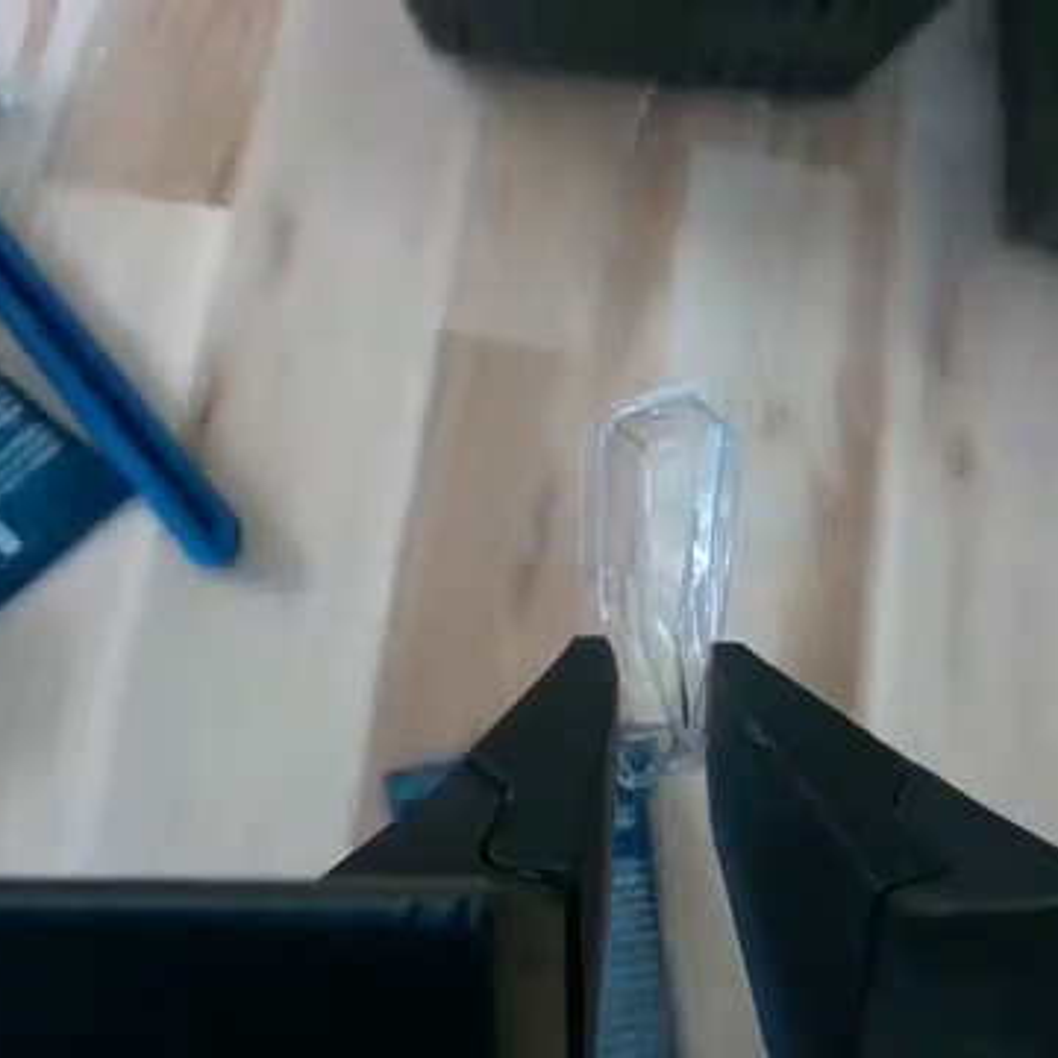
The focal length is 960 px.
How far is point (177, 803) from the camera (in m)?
0.16
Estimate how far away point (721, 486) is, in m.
0.18
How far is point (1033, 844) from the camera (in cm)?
6.3
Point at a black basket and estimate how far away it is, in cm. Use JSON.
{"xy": [756, 45], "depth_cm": 17.4}
